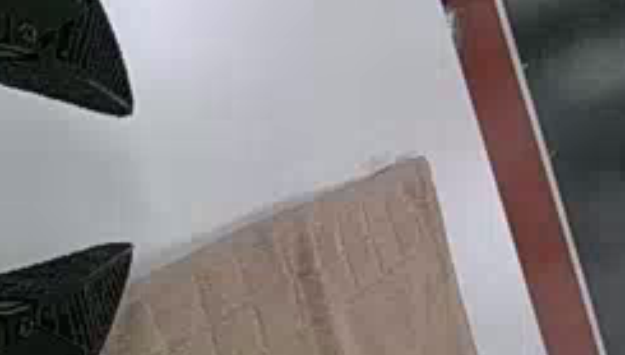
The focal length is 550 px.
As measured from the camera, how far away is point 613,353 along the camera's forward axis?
3.29 m

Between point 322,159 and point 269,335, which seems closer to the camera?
point 269,335

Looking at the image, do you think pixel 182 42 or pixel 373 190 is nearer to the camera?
pixel 182 42

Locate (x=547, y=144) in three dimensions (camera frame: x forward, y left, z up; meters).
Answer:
(3.045, -1.308, 0.184)

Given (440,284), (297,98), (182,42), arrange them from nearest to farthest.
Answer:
1. (182,42)
2. (297,98)
3. (440,284)

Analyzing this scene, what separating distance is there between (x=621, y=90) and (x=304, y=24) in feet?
16.67

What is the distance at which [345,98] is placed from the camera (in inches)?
16.44

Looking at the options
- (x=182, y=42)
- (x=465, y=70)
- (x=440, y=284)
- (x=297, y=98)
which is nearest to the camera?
(x=182, y=42)

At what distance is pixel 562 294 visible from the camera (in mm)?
2823

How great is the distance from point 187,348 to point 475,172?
35.8 centimetres

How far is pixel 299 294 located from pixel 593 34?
4.67m

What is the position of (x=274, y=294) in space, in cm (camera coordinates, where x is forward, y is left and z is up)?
(32.3, 2.2, -6.9)

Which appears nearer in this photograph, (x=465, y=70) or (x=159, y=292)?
(x=159, y=292)

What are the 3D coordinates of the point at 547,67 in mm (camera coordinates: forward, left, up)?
(3283, -1411, 660)

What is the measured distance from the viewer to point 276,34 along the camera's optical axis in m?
0.38

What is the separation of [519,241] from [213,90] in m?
2.46

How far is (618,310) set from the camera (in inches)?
139.03

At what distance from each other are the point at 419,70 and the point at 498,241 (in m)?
0.19

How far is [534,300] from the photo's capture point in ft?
8.38

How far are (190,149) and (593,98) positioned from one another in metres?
4.24

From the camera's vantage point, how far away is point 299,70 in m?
0.39

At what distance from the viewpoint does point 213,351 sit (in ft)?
0.94

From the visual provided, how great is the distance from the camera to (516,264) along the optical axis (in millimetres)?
570
